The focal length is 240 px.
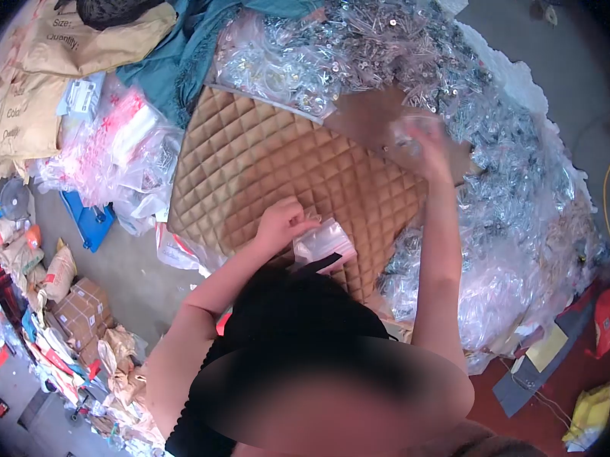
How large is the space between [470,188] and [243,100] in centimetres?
64.2

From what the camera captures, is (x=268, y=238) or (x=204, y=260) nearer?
(x=268, y=238)

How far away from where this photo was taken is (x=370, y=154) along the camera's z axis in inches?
21.49

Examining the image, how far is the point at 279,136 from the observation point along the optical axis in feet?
1.725

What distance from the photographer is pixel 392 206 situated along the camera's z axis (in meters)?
0.593

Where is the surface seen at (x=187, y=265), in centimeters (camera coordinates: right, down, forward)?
(-49.2, 15.2, 88.9)

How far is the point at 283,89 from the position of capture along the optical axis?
47.8 centimetres

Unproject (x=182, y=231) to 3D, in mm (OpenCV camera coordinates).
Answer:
(-342, 6, 593)

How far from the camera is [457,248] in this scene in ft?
1.189

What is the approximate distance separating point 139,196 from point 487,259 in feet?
3.230

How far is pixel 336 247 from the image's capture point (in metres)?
0.600

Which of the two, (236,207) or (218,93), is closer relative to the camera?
(218,93)

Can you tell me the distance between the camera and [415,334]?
0.328m

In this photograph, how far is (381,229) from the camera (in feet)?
2.015

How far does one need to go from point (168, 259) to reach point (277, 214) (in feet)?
2.430

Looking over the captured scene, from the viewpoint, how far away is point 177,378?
0.184 metres

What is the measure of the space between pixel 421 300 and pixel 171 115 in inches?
25.93

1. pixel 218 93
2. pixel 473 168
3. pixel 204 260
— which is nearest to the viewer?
pixel 218 93

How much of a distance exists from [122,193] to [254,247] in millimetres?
423

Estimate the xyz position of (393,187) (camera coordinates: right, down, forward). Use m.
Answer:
(0.232, -0.109, 0.578)

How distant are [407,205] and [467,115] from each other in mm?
308

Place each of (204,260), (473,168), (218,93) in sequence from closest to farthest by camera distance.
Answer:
(218,93) < (473,168) < (204,260)
